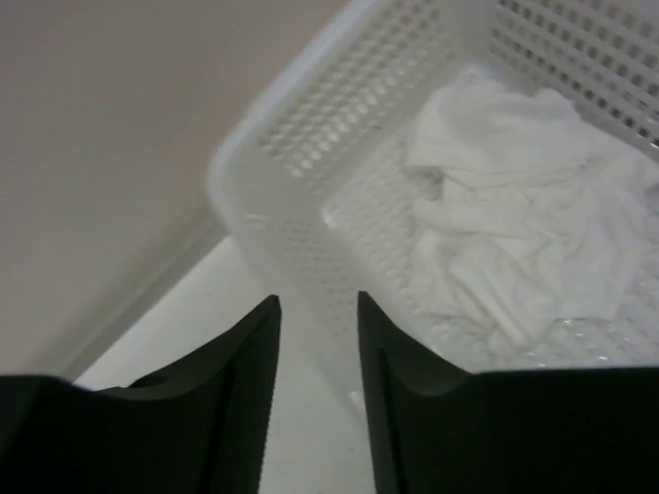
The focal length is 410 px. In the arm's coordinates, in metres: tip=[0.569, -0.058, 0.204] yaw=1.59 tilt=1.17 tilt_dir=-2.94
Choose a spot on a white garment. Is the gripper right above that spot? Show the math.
White garment: at (533, 237)
Spot straight below the gripper: (416, 330)
Error right in the image ≈ 0.087 m
Error up in the image ≈ 0.060 m
Image right, in the arm's axes = (cos(yaw), sin(yaw)) = (cos(1.59), sin(1.59)) = (-0.019, 1.000)
Image up, in the arm's axes = (-sin(yaw), cos(yaw)) = (-1.000, -0.019)
Move = error right × image right + error up × image up = 0.087 × (-0.019, 1.000) + 0.060 × (-1.000, -0.019) = (-0.062, 0.086) m
New position = tip + move = (0.569, -0.058) + (-0.062, 0.086) = (0.507, 0.028) m
Length of the move = √((-0.062)² + 0.086²) = 0.106 m
Lined up (within 0.02 m)? 0.106 ≥ 0.02, so no
